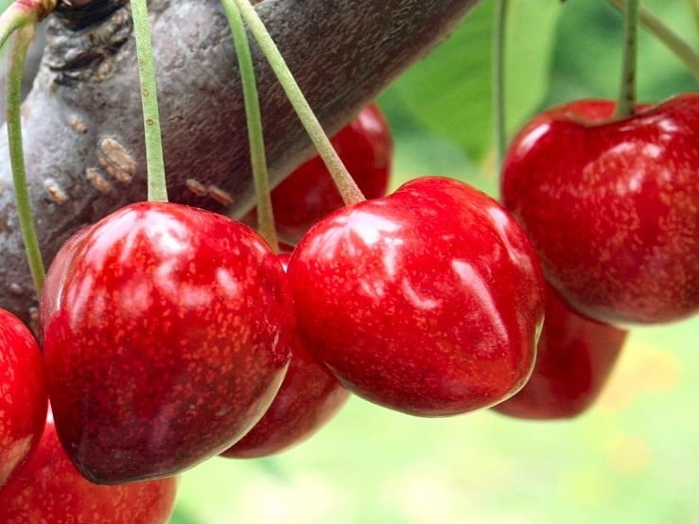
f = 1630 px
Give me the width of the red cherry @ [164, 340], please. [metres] 0.025
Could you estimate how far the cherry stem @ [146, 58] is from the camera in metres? 0.142
